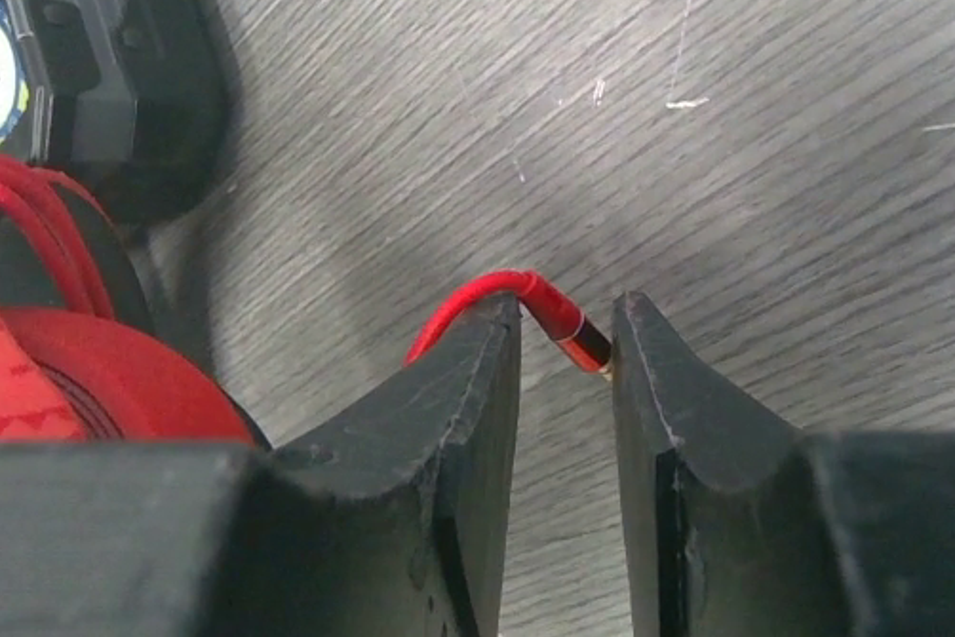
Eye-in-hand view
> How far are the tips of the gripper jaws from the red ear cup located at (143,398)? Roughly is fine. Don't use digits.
seven centimetres
